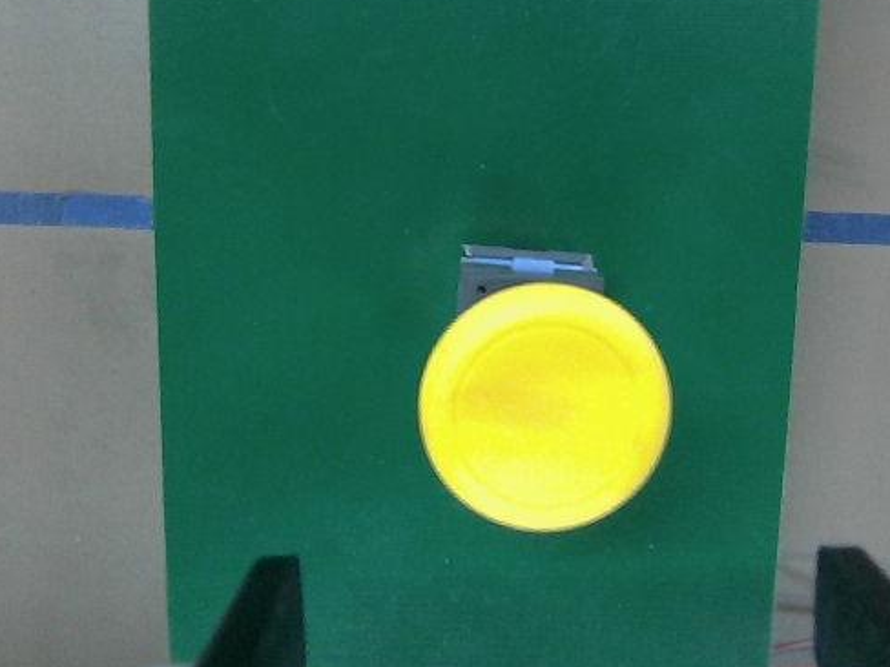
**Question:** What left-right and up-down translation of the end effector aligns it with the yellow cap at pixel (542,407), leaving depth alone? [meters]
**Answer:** 0.00 left, 0.03 up

